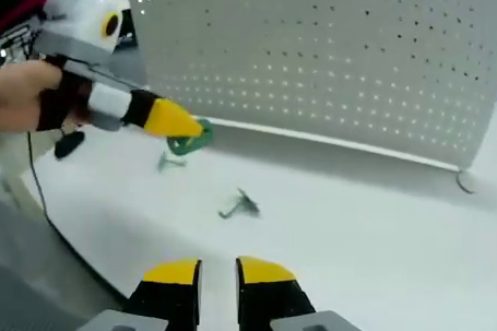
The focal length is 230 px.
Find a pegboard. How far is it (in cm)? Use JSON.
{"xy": [373, 46], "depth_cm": 25.2}
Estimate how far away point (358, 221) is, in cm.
24.5
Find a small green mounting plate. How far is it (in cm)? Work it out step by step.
Pixel: (181, 146)
Opposite edges: (171, 151), (212, 127)
Span in pixels = √((212 - 171)² + (151 - 127)²) = 48 px
Physical span ≈ 4.3 cm
Depth = focal length · physical span / span in pixels = 230 · 4.3 / 48 = 20.6 cm
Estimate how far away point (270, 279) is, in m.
0.080
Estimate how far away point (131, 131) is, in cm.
51.7
